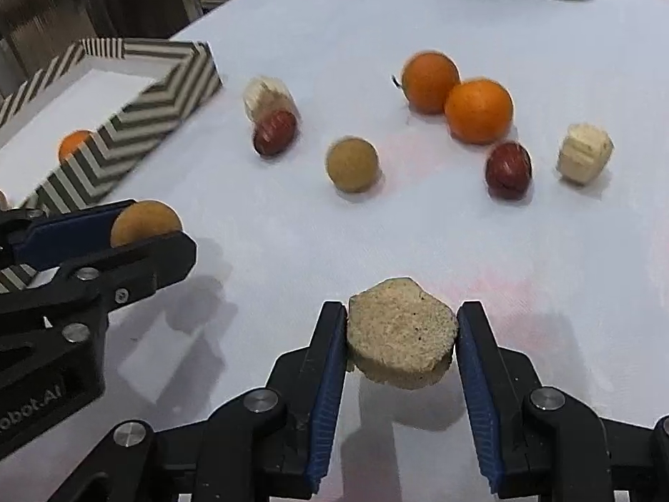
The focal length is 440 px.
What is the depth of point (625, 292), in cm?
15.3
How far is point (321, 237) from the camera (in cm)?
18.9
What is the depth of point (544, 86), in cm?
24.6
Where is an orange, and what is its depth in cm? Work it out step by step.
Position in the image: (479, 109)
Opposite edges: (444, 111), (512, 111)
Span in pixels = 512 - 444 = 68 px
Physical span: about 3.3 cm
Distance = focal length * physical span / span in pixels = 440 * 3.3 / 68 = 21.4 cm
